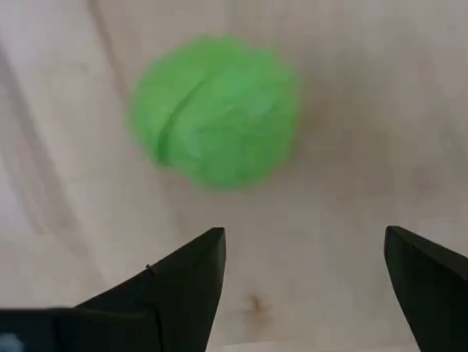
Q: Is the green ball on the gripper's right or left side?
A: left
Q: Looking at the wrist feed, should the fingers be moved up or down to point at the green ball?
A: up
